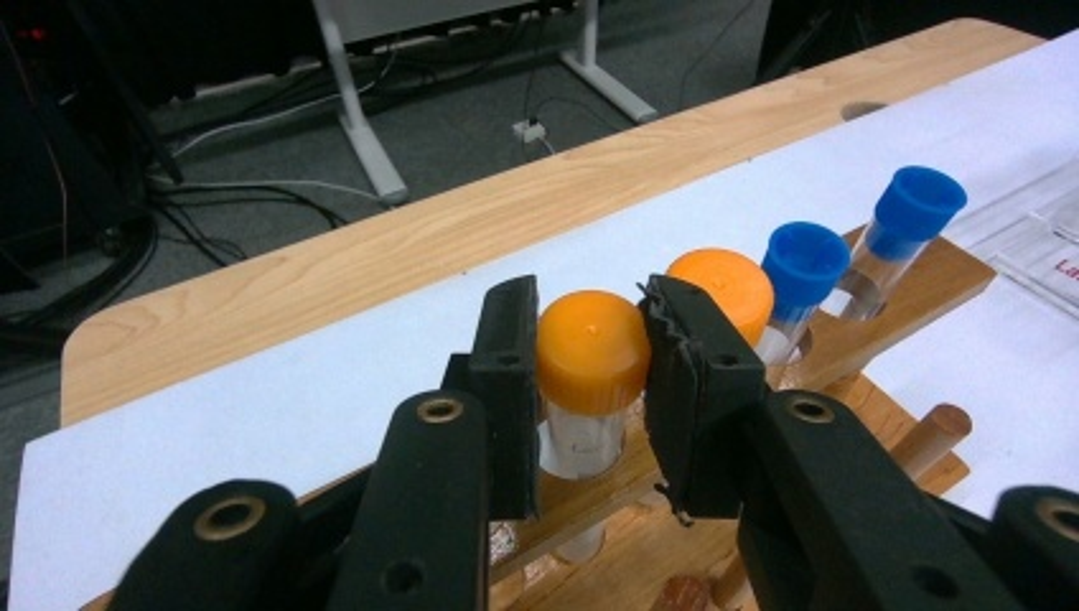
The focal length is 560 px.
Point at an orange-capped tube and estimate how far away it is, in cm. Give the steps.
Location: (721, 271)
Edges: (692, 252), (767, 316)
Apparent size = sqrt((767 - 692)**2 + (316 - 252)**2) = 99 px
Real size ~ 1.6 cm
Distance from the camera = focal length * real size / apparent size = 560 * 1.6 / 99 = 9.1 cm
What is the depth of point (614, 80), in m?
1.700
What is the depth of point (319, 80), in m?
1.811
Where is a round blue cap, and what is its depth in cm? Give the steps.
Location: (807, 258)
Edges: (795, 222), (817, 300)
Apparent size = sqrt((817 - 795)**2 + (300 - 222)**2) = 81 px
Real size ~ 1.8 cm
Distance from the camera = focal length * real size / apparent size = 560 * 1.8 / 81 = 12.4 cm
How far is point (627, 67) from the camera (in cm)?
183.1
